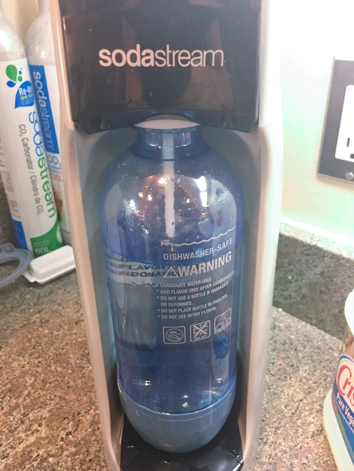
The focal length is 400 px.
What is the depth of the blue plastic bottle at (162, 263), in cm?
26.0
